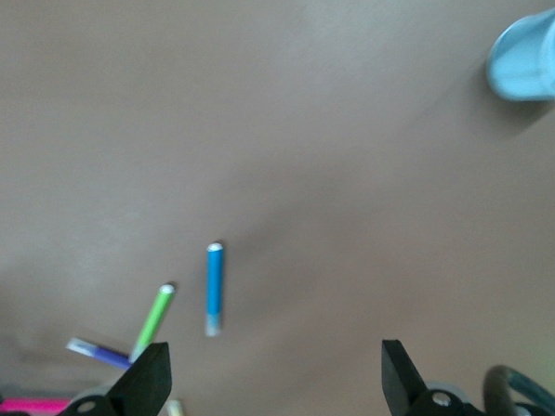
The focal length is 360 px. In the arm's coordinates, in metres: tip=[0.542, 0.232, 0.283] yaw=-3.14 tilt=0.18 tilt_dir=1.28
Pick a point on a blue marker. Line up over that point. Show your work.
Blue marker: pixel (215, 284)
Where the gripper would land: (300, 198)
Error right in the image ≈ -0.111 m
Error up in the image ≈ -0.110 m
Image right, in the arm's axes = (cos(yaw), sin(yaw)) = (cos(-3.14), sin(-3.14)) = (-1.000, -0.002)
Image up, in the arm's axes = (-sin(yaw), cos(yaw)) = (0.002, -1.000)
Move = error right × image right + error up × image up = -0.111 × (-1.000, -0.002) + (-0.110) × (0.002, -1.000) = (0.111, 0.110) m
Target = tip + move = (0.542, 0.232) + (0.111, 0.110) = (0.653, 0.342) m
Length of the move = √(0.111² + 0.110²) = 0.156 m
Lined up to begin with (within 0.02 m)? 0.156 ≥ 0.02, so no
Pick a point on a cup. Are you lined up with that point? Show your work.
Cup: pixel (544, 52)
Where the gripper would land: (300, 198)
Error right in the image ≈ 0.212 m
Error up in the image ≈ 0.150 m
Image right, in the arm's axes = (cos(yaw), sin(yaw)) = (cos(-3.14), sin(-3.14)) = (-1.000, -0.002)
Image up, in the arm's axes = (-sin(yaw), cos(yaw)) = (0.002, -1.000)
Move = error right × image right + error up × image up = 0.212 × (-1.000, -0.002) + 0.150 × (0.002, -1.000) = (-0.212, -0.150) m
Target = tip + move = (0.542, 0.232) + (-0.212, -0.150) = (0.330, 0.082) m
Length of the move = √((-0.212)² + (-0.150)²) = 0.260 m
Lined up (within 0.02 m)? 0.260 ≥ 0.02, so no
